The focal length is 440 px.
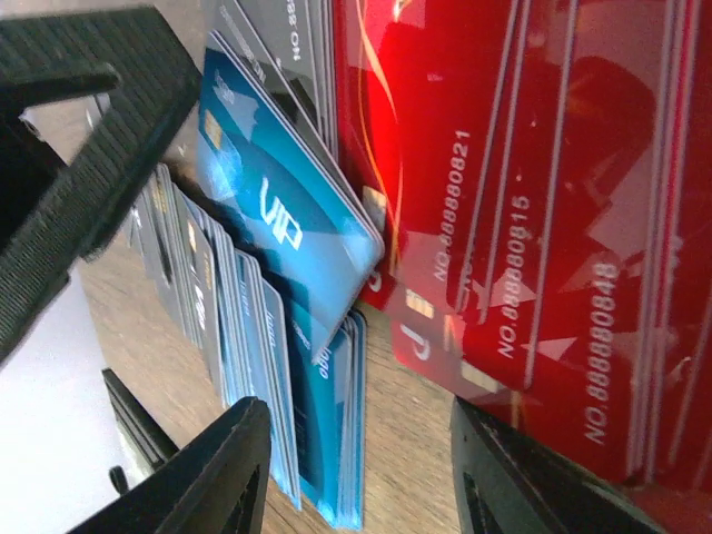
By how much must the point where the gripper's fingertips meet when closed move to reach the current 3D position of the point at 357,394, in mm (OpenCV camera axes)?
(0, 2, 30)

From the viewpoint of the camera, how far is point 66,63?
83mm

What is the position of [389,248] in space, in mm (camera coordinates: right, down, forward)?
(8, -4, 91)

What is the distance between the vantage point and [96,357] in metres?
0.545

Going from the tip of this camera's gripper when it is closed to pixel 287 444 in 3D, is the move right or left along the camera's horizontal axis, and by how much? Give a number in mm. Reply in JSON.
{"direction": "left", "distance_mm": 24}

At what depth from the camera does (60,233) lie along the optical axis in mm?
87

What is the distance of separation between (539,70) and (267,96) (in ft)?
0.231

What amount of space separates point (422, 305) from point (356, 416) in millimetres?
56

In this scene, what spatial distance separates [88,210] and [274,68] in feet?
0.176

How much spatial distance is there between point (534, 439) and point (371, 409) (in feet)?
0.180

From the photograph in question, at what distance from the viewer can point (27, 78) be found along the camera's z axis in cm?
8.1

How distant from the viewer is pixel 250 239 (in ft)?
0.436

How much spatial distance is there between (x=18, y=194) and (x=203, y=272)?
68 mm

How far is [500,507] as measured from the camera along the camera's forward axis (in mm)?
70

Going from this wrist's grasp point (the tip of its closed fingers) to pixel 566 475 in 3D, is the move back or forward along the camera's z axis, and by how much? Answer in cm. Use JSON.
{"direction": "back", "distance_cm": 3.4}

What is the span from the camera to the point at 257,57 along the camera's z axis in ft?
0.362

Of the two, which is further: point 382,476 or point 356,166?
point 382,476

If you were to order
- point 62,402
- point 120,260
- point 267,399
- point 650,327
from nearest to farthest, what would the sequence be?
point 650,327 < point 267,399 < point 120,260 < point 62,402

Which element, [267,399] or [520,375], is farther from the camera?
[267,399]

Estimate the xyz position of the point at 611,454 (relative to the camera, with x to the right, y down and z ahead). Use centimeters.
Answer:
(4.0, 2.9, 6.7)

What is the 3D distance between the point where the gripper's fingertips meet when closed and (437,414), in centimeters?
2.1

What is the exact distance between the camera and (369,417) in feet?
0.413

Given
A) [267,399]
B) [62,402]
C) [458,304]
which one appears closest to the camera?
[458,304]

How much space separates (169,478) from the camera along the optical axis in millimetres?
60

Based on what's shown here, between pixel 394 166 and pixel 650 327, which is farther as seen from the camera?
pixel 394 166

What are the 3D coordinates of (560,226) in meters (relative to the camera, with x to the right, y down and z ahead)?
(0.030, -0.006, 0.063)
